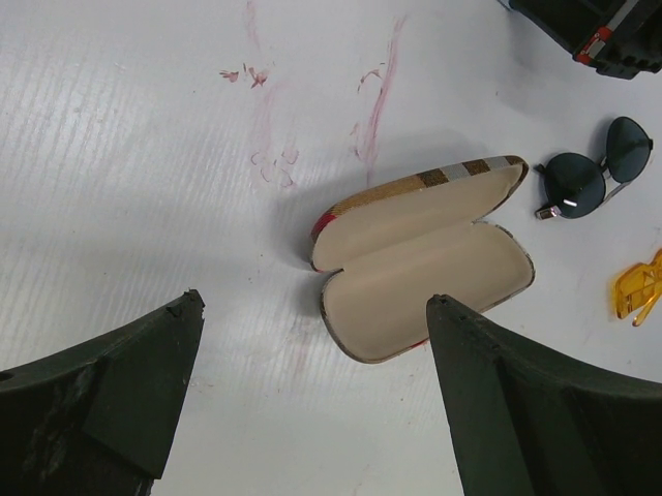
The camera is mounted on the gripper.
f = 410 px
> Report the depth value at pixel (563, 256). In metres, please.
about 0.364 metres
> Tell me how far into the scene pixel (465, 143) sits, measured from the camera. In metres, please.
about 0.297 metres
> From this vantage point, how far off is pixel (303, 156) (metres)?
about 0.243 metres
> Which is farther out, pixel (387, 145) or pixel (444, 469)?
pixel (444, 469)
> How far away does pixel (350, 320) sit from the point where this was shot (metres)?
about 0.241 metres
